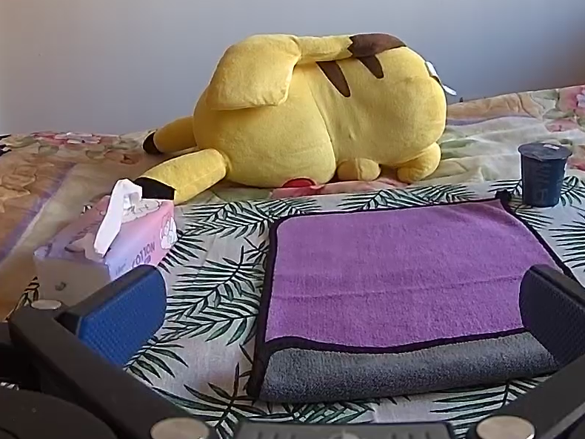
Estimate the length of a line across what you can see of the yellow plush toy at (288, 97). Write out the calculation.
Physical size ≈ 21.6 cm
Opposite edges: (283, 35), (295, 178)
Size in pixels = √((295 - 283)² + (178 - 35)²) = 144 px
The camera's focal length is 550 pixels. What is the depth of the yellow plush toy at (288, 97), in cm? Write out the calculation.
Depth = focal length · physical size / size in pixels = 550 · 21.6 / 144 = 82.5 cm
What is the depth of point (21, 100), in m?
1.76
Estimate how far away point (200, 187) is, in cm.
73.9
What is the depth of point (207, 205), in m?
0.71
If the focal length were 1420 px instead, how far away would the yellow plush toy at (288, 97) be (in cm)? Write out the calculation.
Depth = focal length · physical size / size in pixels = 1420 · 21.6 / 144 = 213.0 cm
